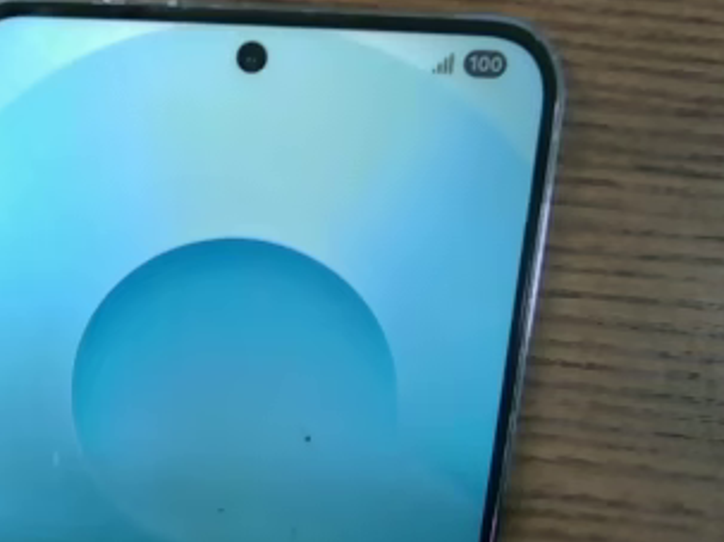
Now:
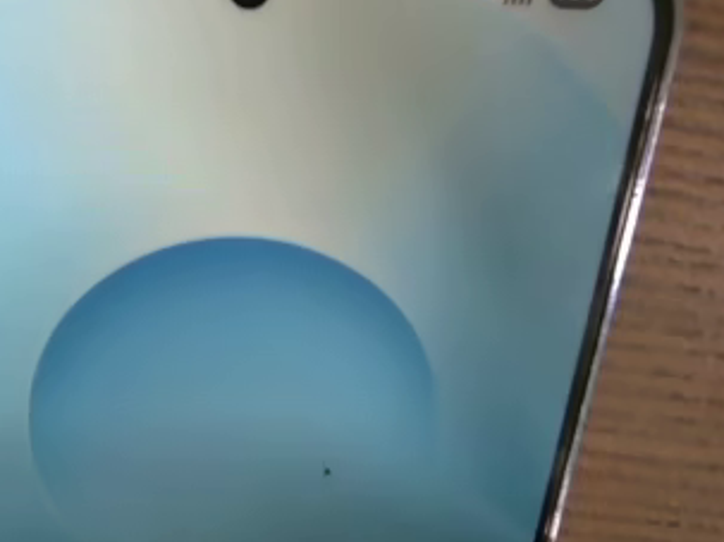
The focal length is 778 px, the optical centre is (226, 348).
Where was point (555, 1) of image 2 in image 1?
moved
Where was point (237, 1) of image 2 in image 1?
moved
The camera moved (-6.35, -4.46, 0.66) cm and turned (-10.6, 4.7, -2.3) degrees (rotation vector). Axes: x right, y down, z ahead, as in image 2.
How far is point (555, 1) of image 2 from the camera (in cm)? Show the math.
Match in image 1: it moved, so can't triangulate
Depth: about 6.5 cm
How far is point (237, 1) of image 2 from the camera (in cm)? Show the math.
Match in image 1: it moved, so can't triangulate
Depth: about 6.4 cm
